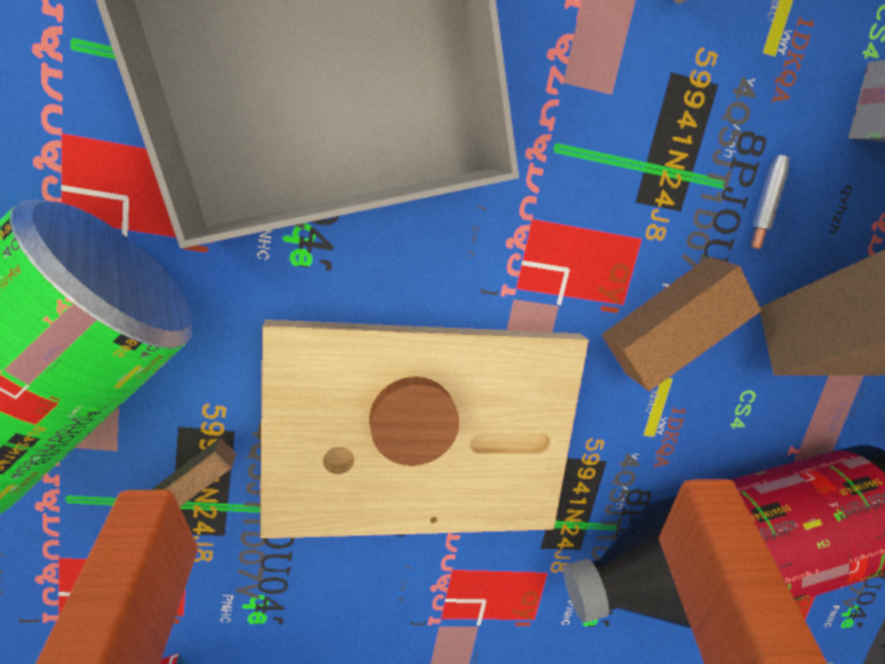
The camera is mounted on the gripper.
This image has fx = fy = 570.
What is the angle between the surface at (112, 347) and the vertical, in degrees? Approx. 59 degrees
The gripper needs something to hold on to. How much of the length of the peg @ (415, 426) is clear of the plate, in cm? Approx. 1 cm
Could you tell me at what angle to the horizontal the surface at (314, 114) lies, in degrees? Approx. 0 degrees
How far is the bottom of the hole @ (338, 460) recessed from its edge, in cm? Approx. 1 cm
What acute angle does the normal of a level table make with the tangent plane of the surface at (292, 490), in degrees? Approx. 90 degrees
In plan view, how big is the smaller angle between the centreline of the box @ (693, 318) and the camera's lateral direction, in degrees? Approx. 35 degrees
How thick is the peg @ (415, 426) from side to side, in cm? Approx. 4 cm
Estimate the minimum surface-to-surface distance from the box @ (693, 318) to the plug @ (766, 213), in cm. Approx. 2 cm
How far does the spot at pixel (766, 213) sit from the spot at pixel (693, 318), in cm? Approx. 7 cm
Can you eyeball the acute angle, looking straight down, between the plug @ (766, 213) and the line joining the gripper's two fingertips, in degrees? Approx. 82 degrees
